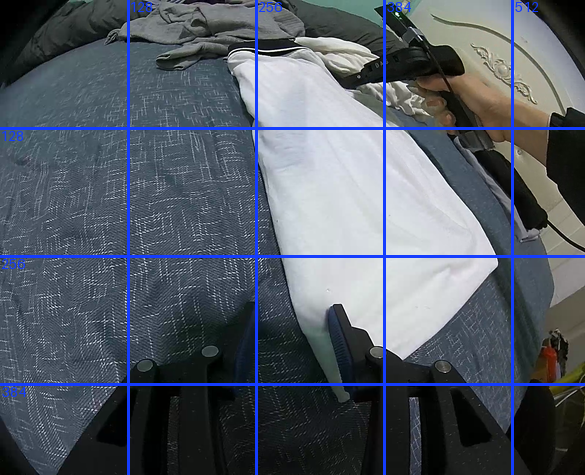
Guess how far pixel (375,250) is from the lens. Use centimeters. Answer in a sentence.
I'd say 13.7cm.
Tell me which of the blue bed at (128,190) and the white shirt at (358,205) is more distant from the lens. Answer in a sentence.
The white shirt sits farther back.
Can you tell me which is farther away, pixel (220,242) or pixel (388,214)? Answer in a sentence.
Pixel (388,214) lies farther out.
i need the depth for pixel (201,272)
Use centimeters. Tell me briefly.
About 11.0cm.
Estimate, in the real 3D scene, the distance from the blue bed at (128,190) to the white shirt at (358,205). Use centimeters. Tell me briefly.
15.1cm
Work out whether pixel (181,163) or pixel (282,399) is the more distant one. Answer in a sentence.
Pixel (181,163) lies farther out.
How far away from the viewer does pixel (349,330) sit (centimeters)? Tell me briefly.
8.9cm or so.
